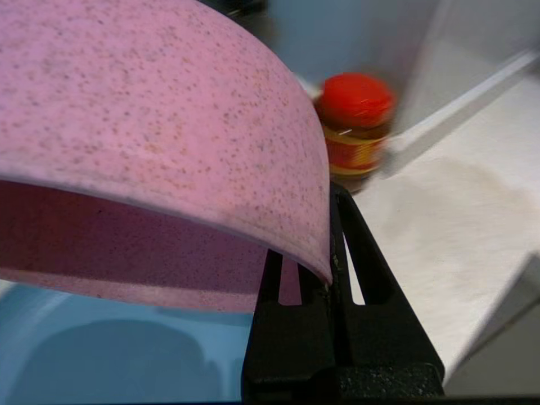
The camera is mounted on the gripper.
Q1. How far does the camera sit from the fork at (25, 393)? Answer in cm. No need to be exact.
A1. I'd need a view that shows the fork, and this one doesn't.

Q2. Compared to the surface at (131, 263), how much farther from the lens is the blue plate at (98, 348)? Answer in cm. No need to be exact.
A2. 9 centimetres

